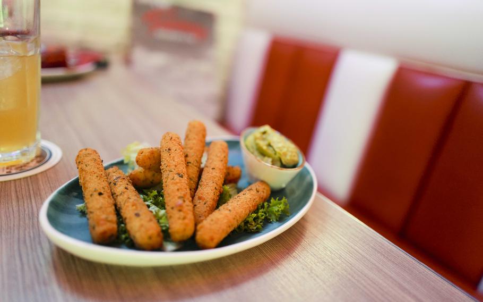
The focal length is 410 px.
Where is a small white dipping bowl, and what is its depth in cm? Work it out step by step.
Position in the image: (267, 168)
Endpoints: (241, 151), (291, 179)
Apparent size = √((291 − 241)² + (179 − 151)²) = 57 px
Real size ≈ 6.4 cm
Depth = focal length × real size / apparent size = 410 × 6.4 / 57 = 46.0 cm
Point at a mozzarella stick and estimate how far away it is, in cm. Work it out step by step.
Position in the image: (175, 189)
Endpoints: (169, 132), (183, 240)
Apparent size = √((183 − 169)² + (240 − 132)²) = 109 px
Real size ≈ 9.4 cm
Depth = focal length × real size / apparent size = 410 × 9.4 / 109 = 35.4 cm
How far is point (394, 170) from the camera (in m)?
0.668
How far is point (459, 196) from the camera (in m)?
0.562
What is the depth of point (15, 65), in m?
0.420
